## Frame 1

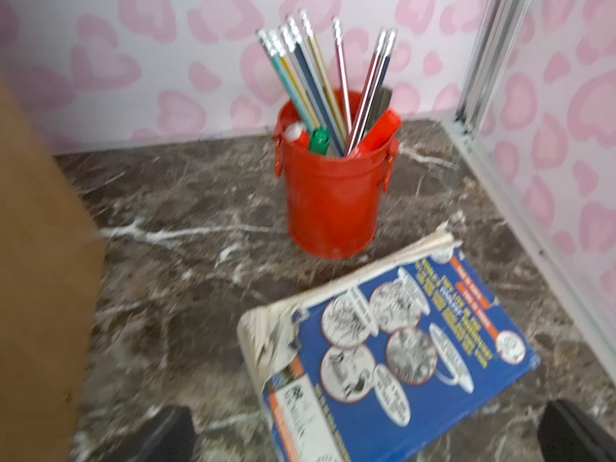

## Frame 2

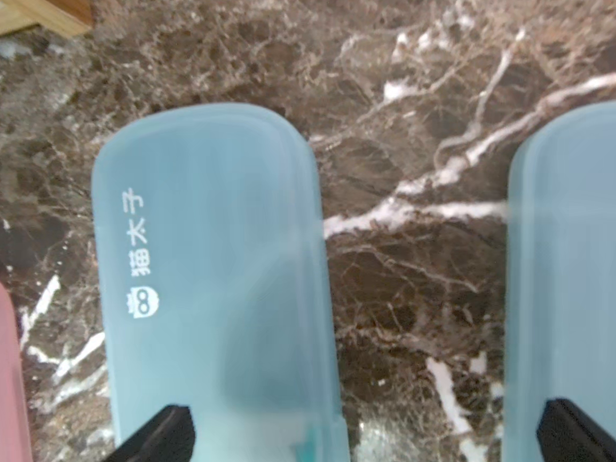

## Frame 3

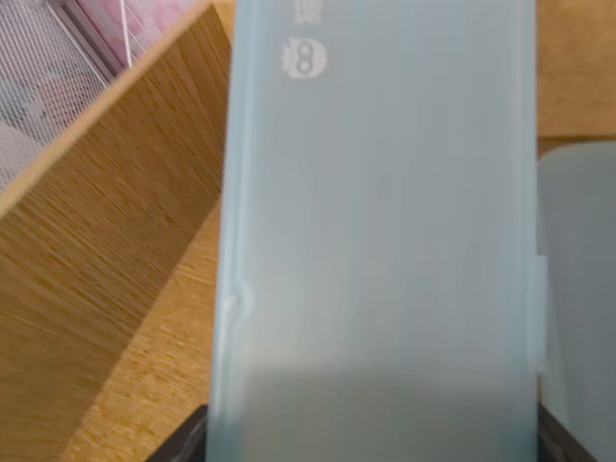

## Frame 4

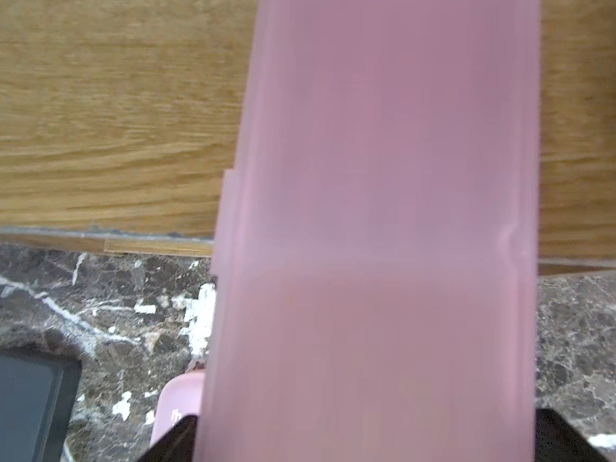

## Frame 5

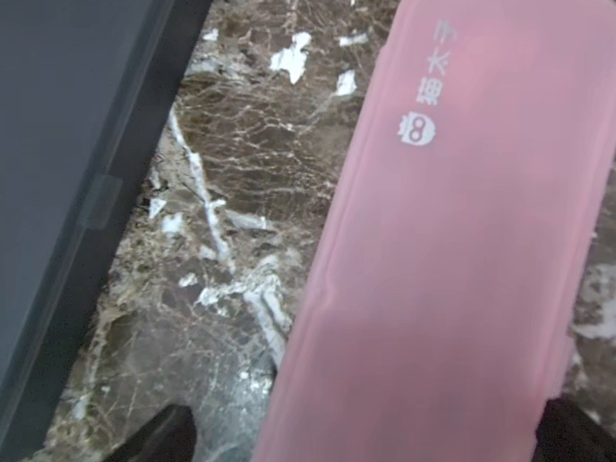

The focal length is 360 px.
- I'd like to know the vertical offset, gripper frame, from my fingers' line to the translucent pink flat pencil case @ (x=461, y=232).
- Estimate: 3.8 centimeters up.
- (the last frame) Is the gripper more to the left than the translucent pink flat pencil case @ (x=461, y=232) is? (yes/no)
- Yes
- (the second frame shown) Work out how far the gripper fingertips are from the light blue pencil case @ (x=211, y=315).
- Distance is 6.8 centimeters.
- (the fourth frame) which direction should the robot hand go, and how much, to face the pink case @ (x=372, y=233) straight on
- That's 0.2 centimeters left and 4.7 centimeters up.
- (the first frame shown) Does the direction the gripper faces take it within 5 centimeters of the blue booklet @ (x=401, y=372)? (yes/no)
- No
